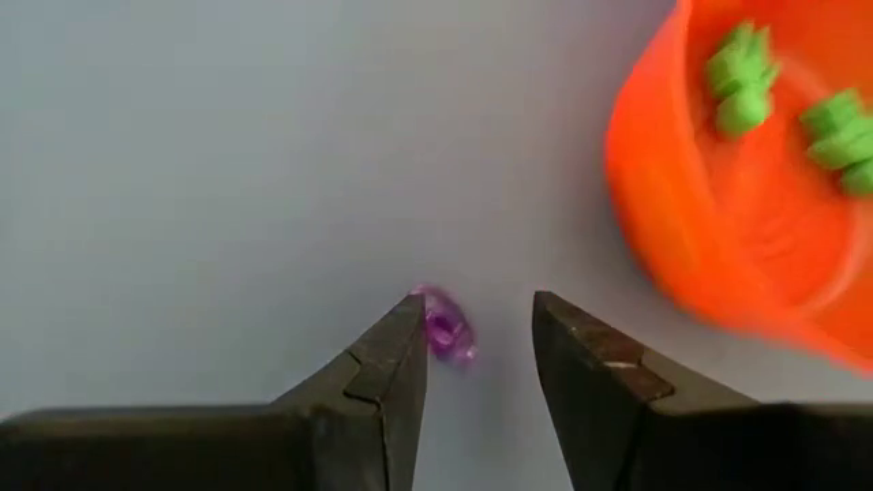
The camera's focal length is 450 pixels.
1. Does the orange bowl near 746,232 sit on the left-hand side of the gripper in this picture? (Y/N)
N
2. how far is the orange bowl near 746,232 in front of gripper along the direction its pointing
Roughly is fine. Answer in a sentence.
Along the tool axis, the orange bowl near 746,232 sits beyond the tool tip by 0.03 metres.
